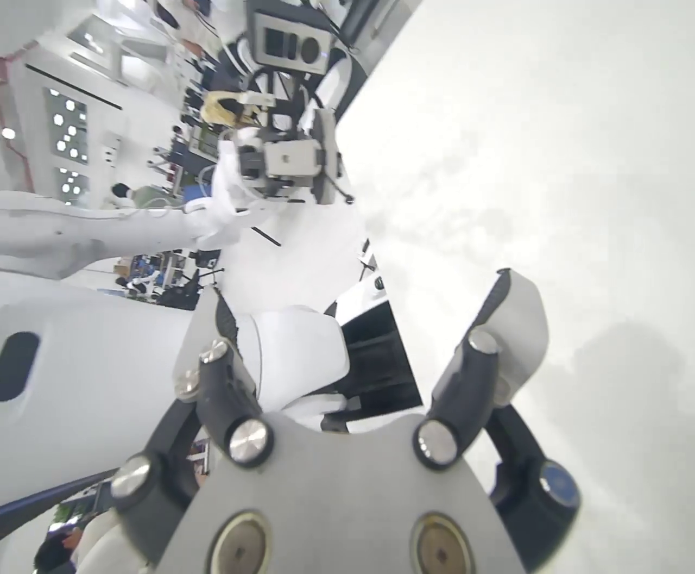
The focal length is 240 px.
Query: In this picture, how far from the camera is the spot at column 518, row 265?
Result: 24.2 centimetres
Query: How much distance separates the camera from the spot at column 468, row 293?
Result: 27.7 centimetres
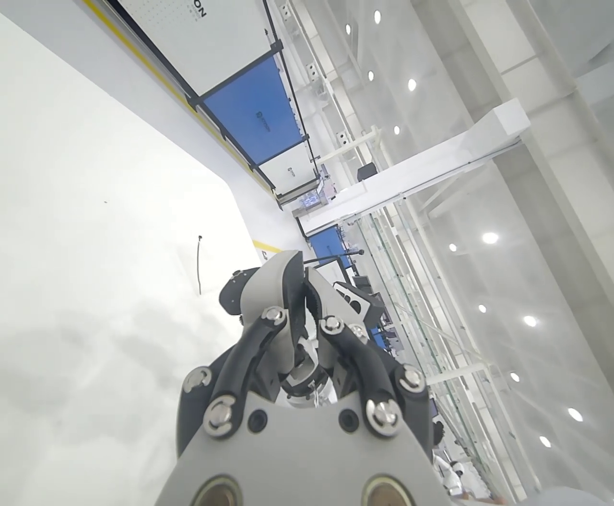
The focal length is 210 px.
Query: In this picture, how far from the camera is the spot at column 534, row 63?
Result: 220.6 centimetres
Query: How much distance separates the camera from the spot at column 160, row 17?
Result: 125.5 centimetres
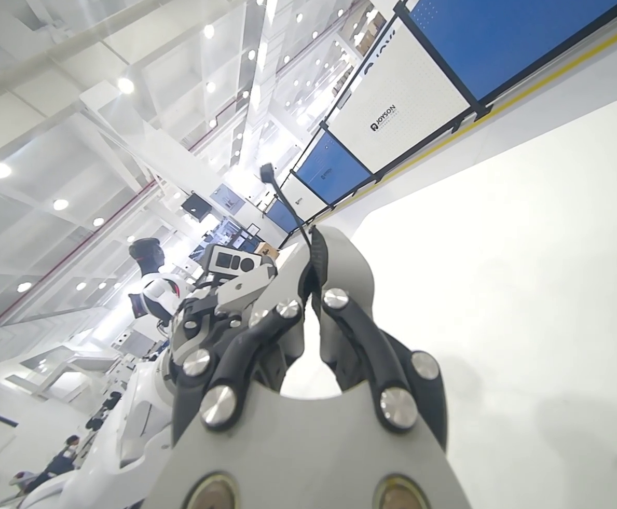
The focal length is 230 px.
Query: In this picture, how far from the camera is the spot at column 568, row 458?
Result: 14.1 centimetres
Query: How much distance separates the camera from the spot at column 191, row 60?
Result: 399.6 centimetres
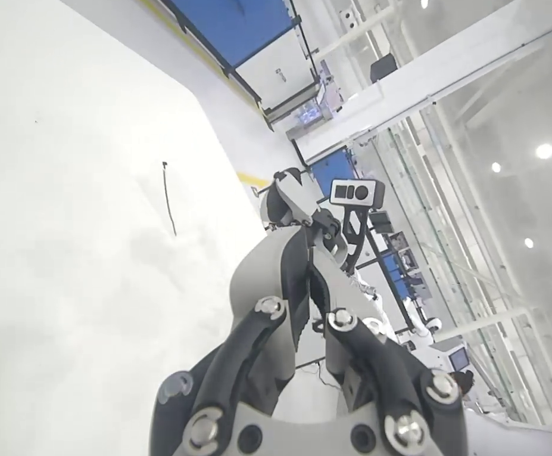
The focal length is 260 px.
Query: In this picture, how far from the camera is the spot at column 314, row 21?
Result: 383.4 centimetres
Query: How much distance separates the camera from the spot at column 498, row 37?
Result: 223.9 centimetres
